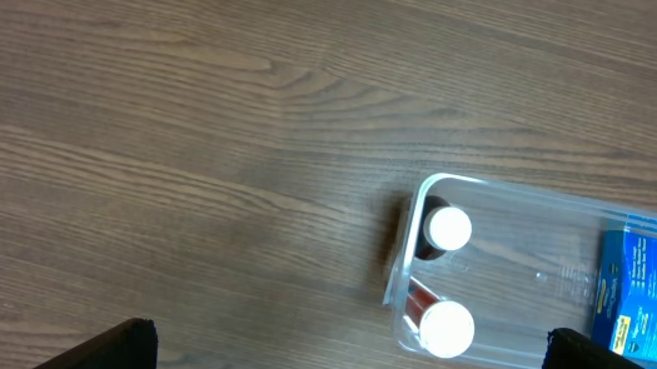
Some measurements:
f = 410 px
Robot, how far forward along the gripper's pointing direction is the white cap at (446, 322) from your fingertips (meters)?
I'd say 0.118 meters.
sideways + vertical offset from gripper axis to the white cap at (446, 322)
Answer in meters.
It's 0.059 meters right and 0.103 meters down in the gripper's frame.
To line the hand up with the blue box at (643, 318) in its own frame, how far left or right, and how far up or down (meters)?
The sideways and vertical offset from the gripper's axis to the blue box at (643, 318) is 0.265 meters right and 0.184 meters down.
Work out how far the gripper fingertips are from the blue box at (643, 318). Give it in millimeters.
It measures 384 millimeters.
